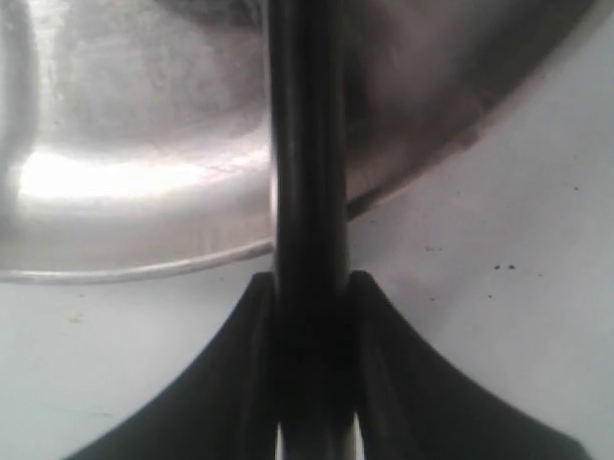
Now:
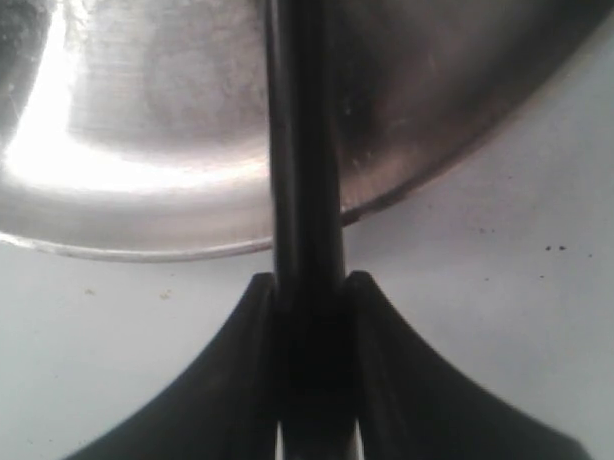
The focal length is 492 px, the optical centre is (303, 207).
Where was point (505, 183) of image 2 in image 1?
[454, 199]
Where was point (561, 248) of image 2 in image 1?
[510, 267]
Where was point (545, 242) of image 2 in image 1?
[493, 261]
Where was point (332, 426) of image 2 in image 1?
moved
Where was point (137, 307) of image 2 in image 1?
[52, 329]
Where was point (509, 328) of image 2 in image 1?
[455, 348]
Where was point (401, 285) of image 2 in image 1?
hidden
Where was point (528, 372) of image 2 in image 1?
hidden
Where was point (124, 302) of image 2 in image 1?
[37, 323]
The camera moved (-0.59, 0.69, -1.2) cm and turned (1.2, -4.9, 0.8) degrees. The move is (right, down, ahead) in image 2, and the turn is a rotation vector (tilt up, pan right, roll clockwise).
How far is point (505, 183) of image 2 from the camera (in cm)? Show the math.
In image 1: (454, 199)
Lens distortion: small
Without the rotation = (454, 199) rotated by (-1.2, 4.9, -0.8) degrees = (501, 207)
Shift in y = 207 - 183 = 24 px
Pixels from centre = 207 - 207 = 0 px
Depth = (focal length * move down - pixels from centre * move ahead) / shift = (492 * 0.69 - 0 * (-1.2)) / 24 = (339.48 - 0) / 24 = 339.48 / 24 = 14.1 cm
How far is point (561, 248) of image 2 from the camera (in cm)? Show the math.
In image 1: (510, 267)
Lens distortion: small
Without the rotation = (510, 267) rotated by (-1.2, 4.9, -0.8) degrees = (563, 277)
Shift in y = 277 - 248 = 29 px
Pixels from centre = 277 - 207 = 70 px
Depth = (focal length * move down - pixels from centre * move ahead) / shift = (492 * 0.69 - 70 * (-1.2)) / 29 = (339.48 - (-84)) / 29 = 423.48 / 29 = 14.6 cm
